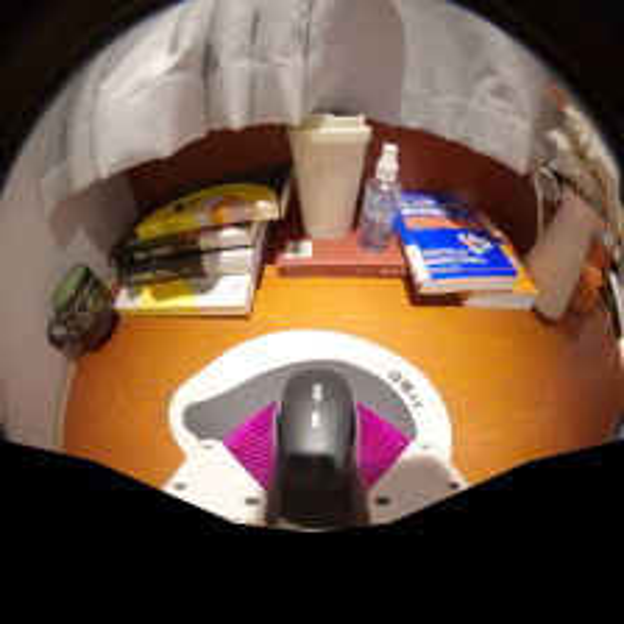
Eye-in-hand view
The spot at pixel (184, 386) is 0 mm above the table.
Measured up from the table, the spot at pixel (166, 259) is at 54 mm.
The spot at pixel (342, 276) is 0 mm above the table.
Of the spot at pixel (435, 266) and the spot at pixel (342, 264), the spot at pixel (342, 264) is lower.
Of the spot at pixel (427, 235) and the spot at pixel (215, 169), the spot at pixel (215, 169) is higher.
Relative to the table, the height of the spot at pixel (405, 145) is 137 mm.
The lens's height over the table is 217 mm.
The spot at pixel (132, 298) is 21 mm above the table.
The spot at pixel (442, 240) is 52 mm above the table.
